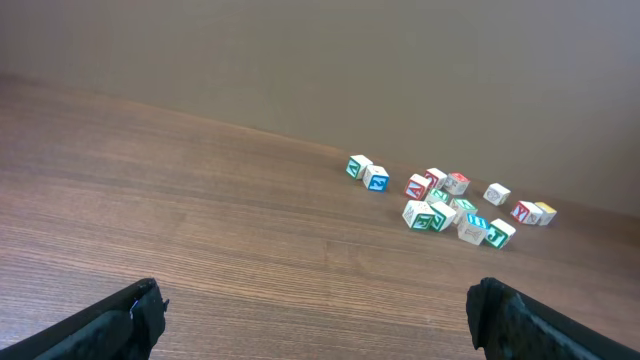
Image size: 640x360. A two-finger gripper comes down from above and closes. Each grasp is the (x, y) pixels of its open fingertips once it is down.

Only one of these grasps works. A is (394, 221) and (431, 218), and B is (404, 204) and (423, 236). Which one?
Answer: B

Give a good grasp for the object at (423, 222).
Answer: [[398, 206], [432, 234]]

